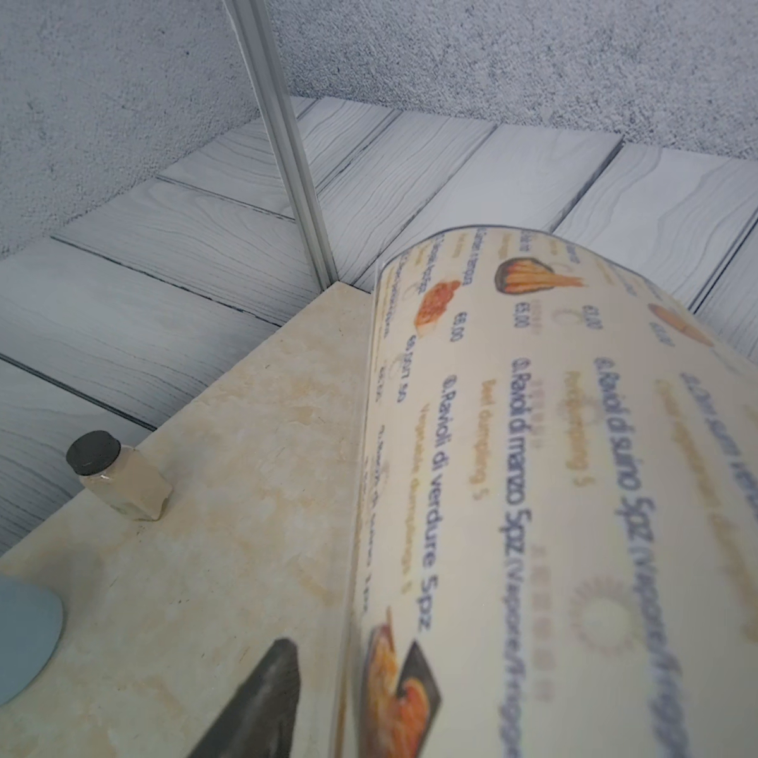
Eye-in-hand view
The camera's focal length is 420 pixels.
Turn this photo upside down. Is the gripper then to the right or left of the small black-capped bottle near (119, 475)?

left

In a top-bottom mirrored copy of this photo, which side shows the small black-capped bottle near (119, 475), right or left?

left

